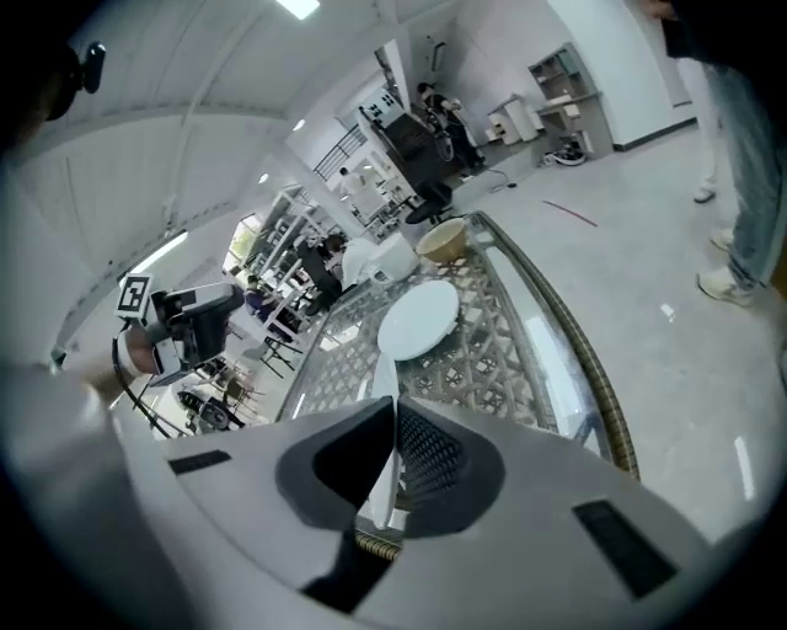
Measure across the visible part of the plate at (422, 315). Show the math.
Physical span ≈ 15.3 cm
Edges: (383, 353), (454, 288)
Apparent span = √((454 - 383)² + (353 - 288)²) = 96 px
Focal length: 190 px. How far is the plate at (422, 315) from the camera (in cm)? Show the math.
Depth = focal length × physical span / apparent span = 190 × 15.3 / 96 = 30.3 cm
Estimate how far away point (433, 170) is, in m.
1.747
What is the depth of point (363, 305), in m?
0.548
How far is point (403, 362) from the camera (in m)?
0.282
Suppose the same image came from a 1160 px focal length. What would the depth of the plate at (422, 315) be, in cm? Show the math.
Depth = focal length × physical span / apparent span = 1160 × 15.3 / 96 = 184.9 cm
